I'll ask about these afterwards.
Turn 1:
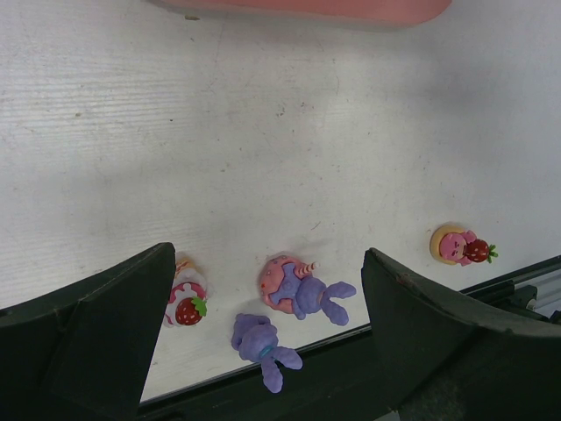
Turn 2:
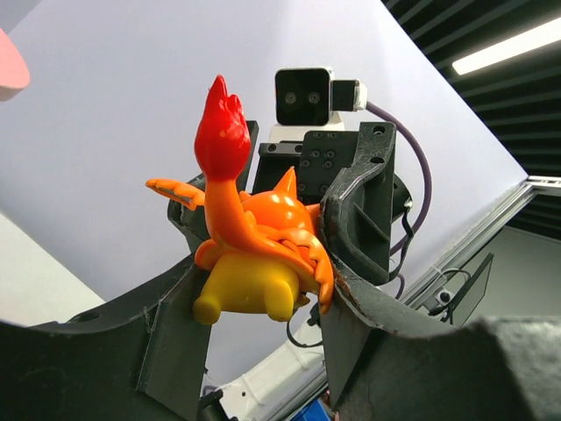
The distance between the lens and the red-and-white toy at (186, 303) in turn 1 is 26.6 cm.
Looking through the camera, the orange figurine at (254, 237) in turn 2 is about 10.2 cm away.
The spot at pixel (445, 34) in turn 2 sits 254.5 cm from the camera.
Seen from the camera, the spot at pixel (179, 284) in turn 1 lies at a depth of 29.1 cm.
